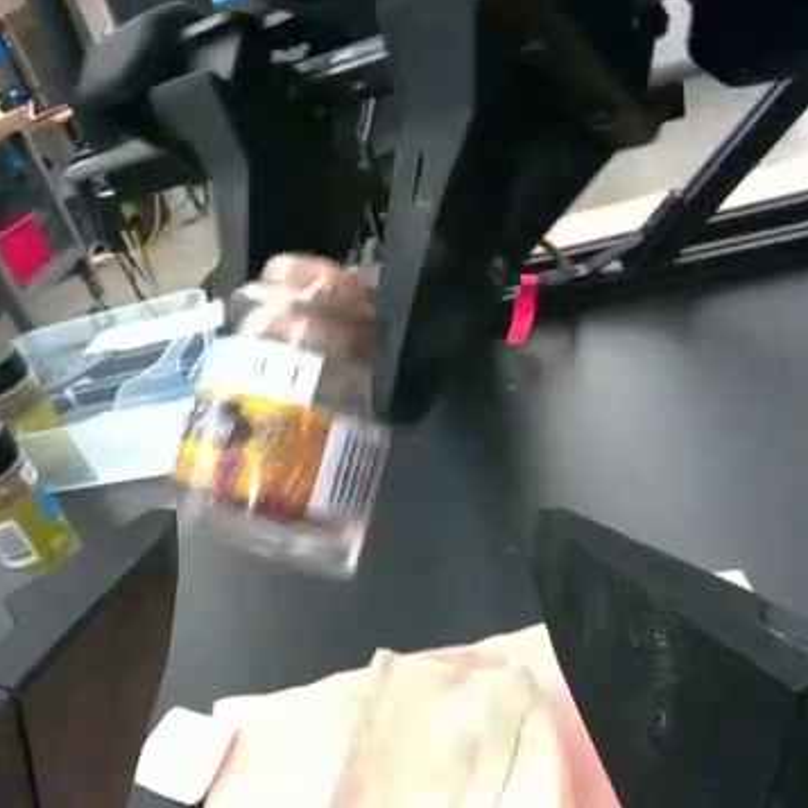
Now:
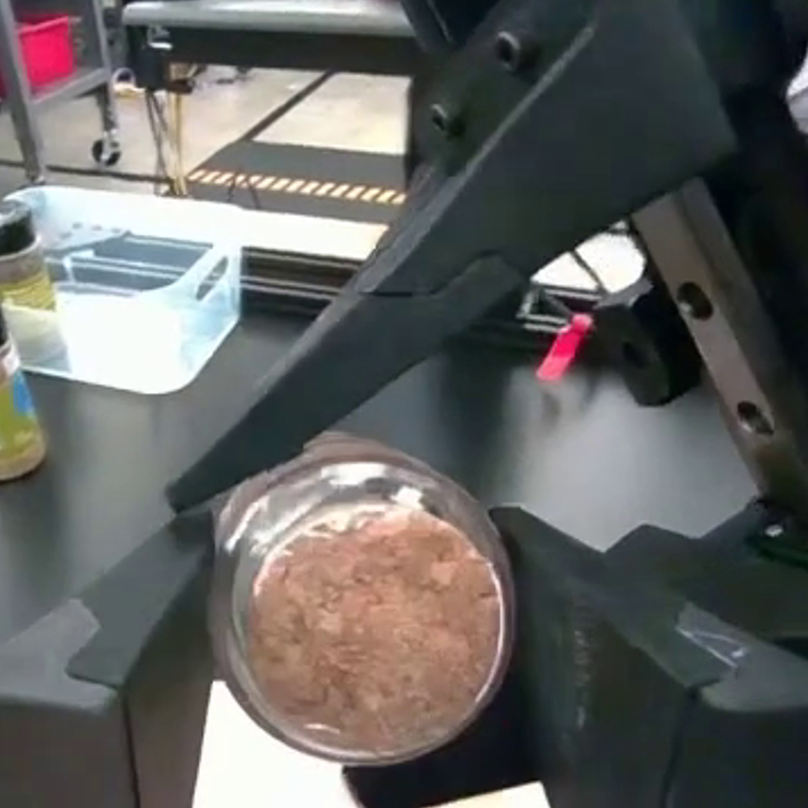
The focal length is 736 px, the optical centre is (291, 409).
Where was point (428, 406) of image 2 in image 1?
hidden
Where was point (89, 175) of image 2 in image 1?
hidden
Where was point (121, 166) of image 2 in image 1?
hidden
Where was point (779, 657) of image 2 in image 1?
on the gripper
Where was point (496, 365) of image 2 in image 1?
[473, 345]
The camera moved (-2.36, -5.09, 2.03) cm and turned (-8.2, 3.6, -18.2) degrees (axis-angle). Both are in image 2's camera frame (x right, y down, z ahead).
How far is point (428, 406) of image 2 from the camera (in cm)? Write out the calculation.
Match in image 1: hidden, so can't triangulate
Estimated depth ~ 47.1 cm
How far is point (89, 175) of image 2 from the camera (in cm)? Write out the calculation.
Match in image 1: hidden, so can't triangulate
Estimated depth ~ 313.1 cm
